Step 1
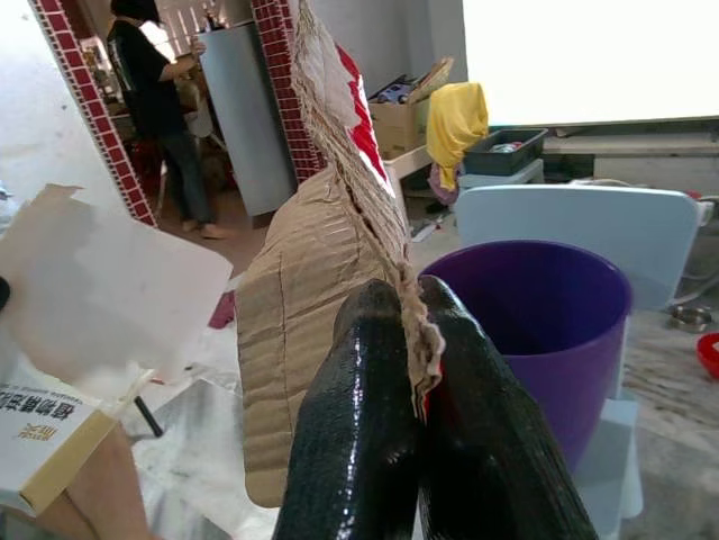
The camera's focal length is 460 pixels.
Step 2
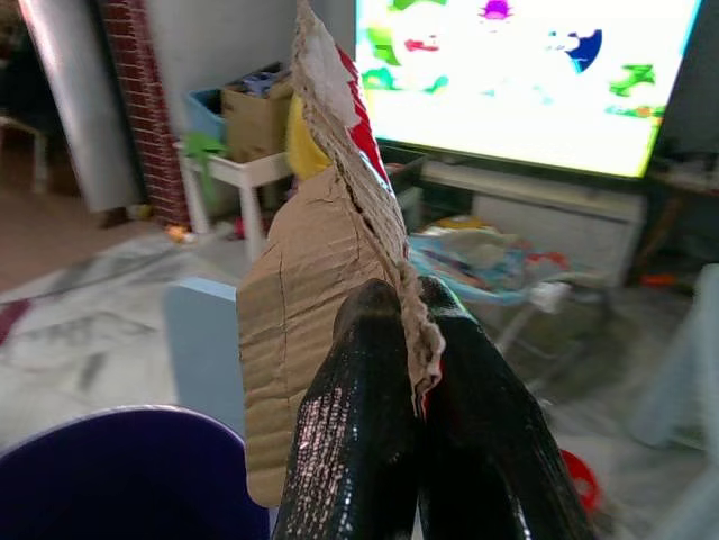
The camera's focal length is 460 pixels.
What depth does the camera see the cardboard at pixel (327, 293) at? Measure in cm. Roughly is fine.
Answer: 13
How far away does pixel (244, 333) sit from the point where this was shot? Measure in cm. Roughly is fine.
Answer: 15
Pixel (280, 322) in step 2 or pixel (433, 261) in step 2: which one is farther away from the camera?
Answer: pixel (433, 261) in step 2
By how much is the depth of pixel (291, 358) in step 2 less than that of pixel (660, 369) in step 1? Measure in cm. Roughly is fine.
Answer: 98
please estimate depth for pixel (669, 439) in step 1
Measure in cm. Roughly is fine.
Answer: 95
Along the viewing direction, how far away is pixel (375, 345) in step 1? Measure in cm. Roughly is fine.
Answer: 7
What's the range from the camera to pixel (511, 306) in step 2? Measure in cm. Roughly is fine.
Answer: 100
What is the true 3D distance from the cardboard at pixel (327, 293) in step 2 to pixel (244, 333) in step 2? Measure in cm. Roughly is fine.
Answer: 3
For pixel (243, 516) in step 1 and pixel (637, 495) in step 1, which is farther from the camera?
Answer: pixel (243, 516) in step 1
